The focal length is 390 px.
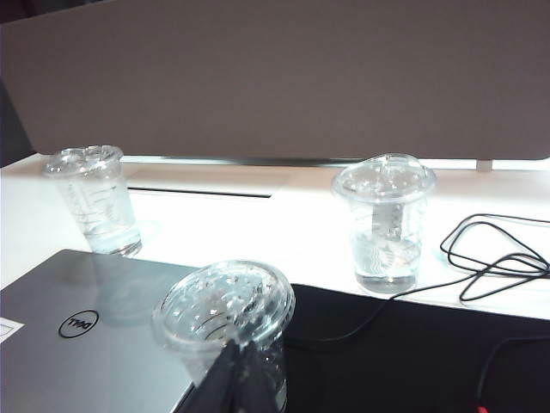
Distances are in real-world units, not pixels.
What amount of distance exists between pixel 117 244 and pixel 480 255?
0.457 m

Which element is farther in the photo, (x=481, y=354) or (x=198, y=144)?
(x=198, y=144)

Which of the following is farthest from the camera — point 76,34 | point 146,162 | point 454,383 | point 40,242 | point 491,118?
point 146,162

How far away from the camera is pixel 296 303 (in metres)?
0.406

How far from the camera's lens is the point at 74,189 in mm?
487

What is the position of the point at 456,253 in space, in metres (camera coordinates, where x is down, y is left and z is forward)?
(0.055, -0.202, 0.449)

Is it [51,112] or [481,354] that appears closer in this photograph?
[481,354]

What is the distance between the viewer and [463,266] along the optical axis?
1.404 ft

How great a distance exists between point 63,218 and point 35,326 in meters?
0.341

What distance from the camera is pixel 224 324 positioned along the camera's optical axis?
0.801ft

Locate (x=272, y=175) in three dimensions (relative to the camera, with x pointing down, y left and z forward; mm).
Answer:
(-56, 14, 743)

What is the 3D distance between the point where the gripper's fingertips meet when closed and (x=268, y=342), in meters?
0.150

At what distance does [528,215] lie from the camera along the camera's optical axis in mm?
496

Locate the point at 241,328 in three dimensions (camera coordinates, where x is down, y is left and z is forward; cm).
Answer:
(7.5, 2.4, 24.0)

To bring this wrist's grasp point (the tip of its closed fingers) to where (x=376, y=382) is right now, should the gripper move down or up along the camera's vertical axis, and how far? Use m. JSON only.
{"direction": "down", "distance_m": 0.103}

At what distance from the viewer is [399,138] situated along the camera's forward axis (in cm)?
64.7

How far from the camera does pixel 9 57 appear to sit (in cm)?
90.0

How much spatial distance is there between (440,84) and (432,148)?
0.103 metres

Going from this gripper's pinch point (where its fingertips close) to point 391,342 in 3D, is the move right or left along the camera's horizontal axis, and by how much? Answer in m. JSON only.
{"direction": "right", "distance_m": 0.106}

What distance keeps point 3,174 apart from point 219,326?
3.519ft

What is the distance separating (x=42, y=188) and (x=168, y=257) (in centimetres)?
53.0

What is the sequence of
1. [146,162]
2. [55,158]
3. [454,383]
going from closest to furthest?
[454,383]
[55,158]
[146,162]

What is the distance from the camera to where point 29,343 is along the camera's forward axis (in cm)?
39.1

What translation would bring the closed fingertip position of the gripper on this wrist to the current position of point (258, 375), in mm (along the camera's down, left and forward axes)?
(-1, -4, -13)

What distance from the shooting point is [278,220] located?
58.3 cm

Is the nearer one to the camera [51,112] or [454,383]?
[454,383]

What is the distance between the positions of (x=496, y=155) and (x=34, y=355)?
64.9 centimetres
